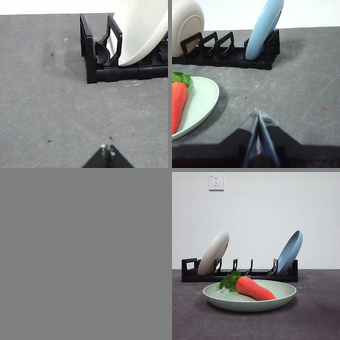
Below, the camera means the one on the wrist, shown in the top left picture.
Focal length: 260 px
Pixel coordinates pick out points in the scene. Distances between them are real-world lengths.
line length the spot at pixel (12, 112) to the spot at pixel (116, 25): 21.3 centimetres
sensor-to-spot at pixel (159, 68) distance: 42.2 centimetres
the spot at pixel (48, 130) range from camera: 32.2 centimetres
